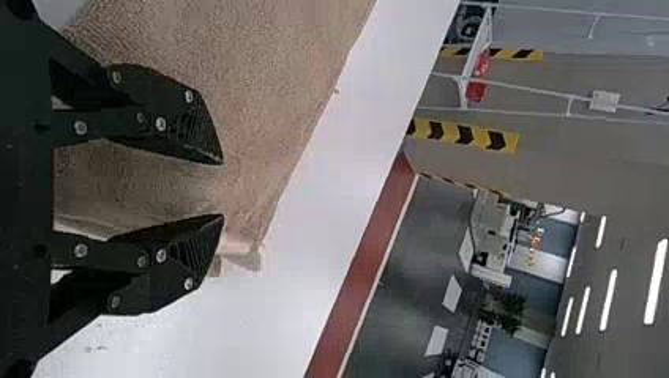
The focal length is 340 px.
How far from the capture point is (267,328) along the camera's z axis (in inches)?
12.87

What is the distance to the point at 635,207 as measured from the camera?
81.52 inches

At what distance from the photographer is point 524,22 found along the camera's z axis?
2.266m

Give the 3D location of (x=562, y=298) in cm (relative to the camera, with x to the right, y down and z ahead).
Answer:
(782.4, 390.2, 1192.0)

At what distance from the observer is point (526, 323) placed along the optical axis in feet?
41.091

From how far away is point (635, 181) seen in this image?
1841 millimetres

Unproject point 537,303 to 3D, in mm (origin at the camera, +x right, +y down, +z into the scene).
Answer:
(7257, 4256, 12482)

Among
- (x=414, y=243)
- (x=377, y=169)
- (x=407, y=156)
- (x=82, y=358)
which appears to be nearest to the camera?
(x=82, y=358)

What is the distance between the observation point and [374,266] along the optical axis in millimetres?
2865

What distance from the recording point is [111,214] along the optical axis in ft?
0.575

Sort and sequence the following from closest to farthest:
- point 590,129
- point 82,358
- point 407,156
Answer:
point 82,358, point 590,129, point 407,156

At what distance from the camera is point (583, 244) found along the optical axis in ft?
36.445

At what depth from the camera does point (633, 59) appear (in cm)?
191.8

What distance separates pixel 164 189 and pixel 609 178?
2.344 m

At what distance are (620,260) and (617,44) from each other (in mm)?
6760

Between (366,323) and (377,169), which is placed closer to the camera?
(377,169)

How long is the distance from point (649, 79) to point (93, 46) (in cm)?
251.2

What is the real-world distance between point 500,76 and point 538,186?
0.788 metres

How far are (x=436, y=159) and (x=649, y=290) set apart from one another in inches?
192.93

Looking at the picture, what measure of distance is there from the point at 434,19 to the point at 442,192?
12.717ft

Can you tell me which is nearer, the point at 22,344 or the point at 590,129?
the point at 22,344

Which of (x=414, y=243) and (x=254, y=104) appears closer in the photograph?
(x=254, y=104)

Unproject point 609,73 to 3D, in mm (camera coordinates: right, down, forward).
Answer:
(1542, -654, 1936)
